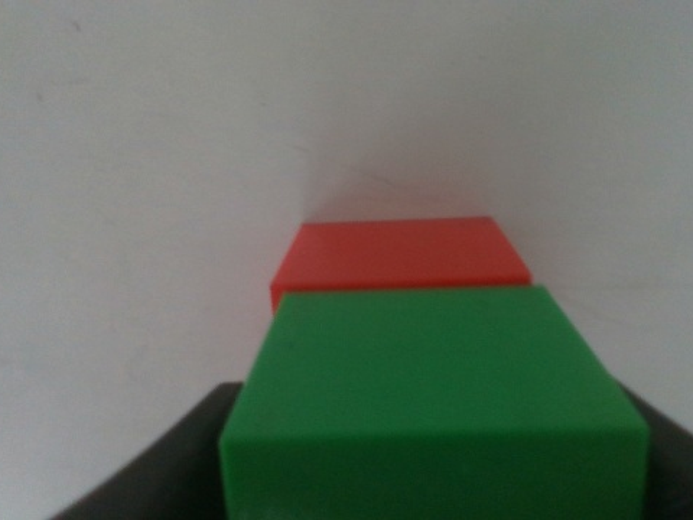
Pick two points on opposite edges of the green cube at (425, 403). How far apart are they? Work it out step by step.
Real size ≈ 5.6 cm
Endpoints: (237, 403), (628, 403)
Size in the image = 628 − 237 = 391 px
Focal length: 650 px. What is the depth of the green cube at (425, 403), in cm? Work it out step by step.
Depth = focal length × real size ÷ size in the image = 650 × 5.6 ÷ 391 = 9.3 cm
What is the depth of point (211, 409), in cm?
10.2
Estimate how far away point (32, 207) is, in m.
0.168
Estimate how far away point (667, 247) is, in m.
0.174
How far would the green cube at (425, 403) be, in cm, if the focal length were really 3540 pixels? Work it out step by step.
Depth = focal length × real size ÷ size in the image = 3540 × 5.6 ÷ 391 = 50.7 cm
